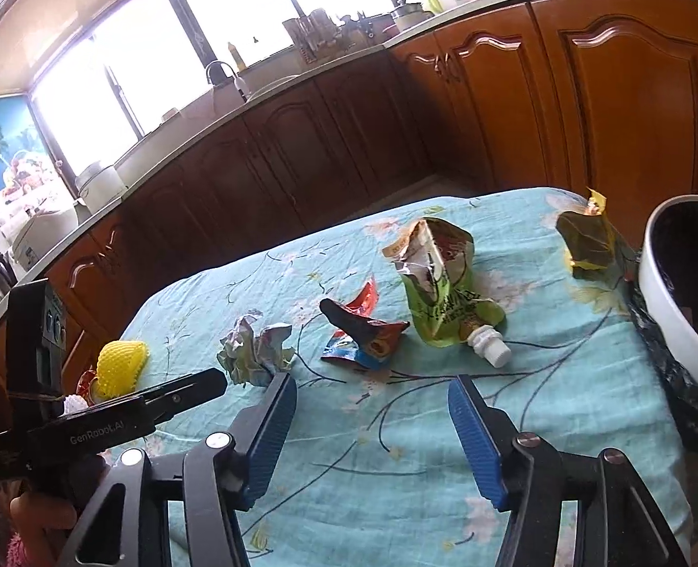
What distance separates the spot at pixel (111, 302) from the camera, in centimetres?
90.9
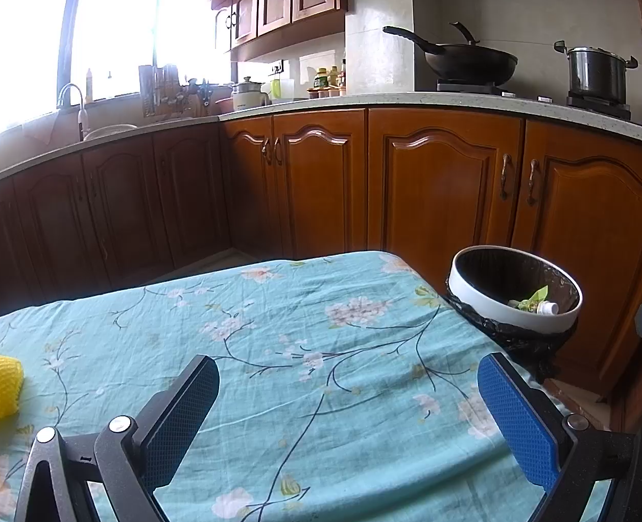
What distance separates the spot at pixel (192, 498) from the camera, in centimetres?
17.0
